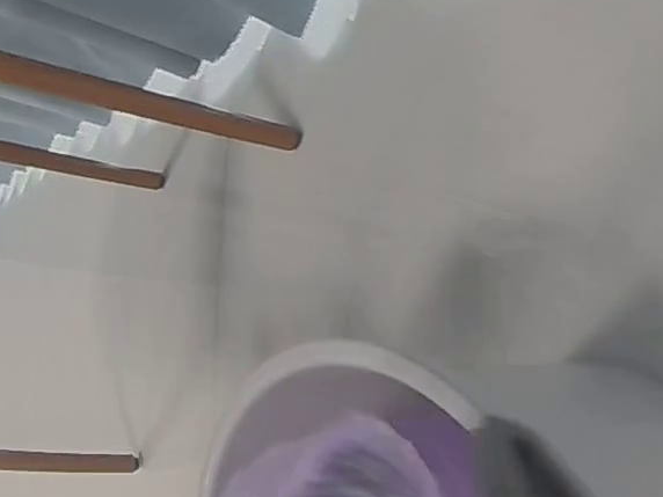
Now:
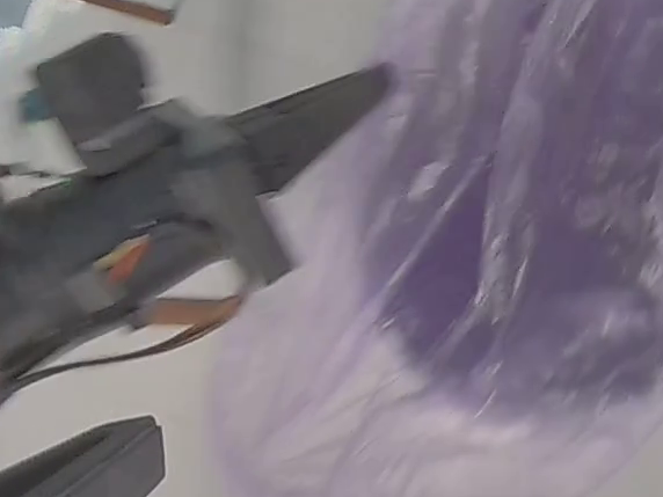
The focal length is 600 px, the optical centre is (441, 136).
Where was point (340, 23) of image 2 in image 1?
[304, 223]
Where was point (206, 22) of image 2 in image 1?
[190, 194]
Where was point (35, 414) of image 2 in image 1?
out of view
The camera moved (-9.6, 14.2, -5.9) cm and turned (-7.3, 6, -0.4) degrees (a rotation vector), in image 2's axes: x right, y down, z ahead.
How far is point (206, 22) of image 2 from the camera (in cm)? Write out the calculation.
In image 1: (190, 194)
Lens distortion: too large to triangulate
Estimated depth ~ 82.2 cm
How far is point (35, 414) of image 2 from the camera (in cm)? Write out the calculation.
In image 1: out of view, so can't triangulate
Estimated depth ~ 104.5 cm
